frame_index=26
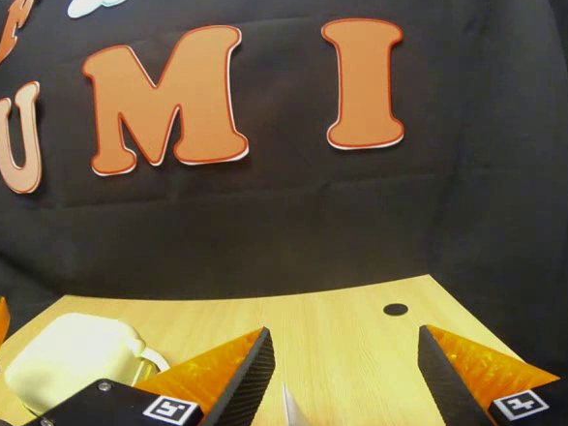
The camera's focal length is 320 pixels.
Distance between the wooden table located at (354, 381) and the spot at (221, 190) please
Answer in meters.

It comes to 0.485 m.

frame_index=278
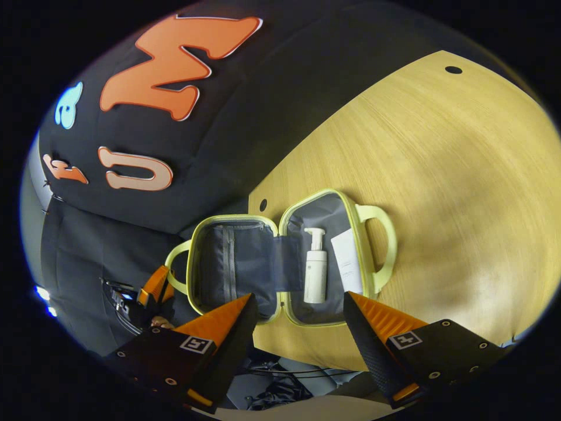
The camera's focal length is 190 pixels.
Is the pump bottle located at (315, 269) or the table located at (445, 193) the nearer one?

The table sits closer.

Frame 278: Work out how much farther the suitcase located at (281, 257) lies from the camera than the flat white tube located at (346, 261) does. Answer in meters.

0.117 m, approximately.

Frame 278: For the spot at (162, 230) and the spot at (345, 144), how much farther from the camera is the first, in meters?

0.453 m behind.

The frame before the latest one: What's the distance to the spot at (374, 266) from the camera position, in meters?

The camera is 0.749 m from the spot at (374, 266).

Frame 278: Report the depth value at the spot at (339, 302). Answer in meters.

Maybe 0.338 m.

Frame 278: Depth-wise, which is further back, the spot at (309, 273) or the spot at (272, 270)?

The spot at (272, 270) is more distant.

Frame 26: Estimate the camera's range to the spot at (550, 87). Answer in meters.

0.463 m, roughly.

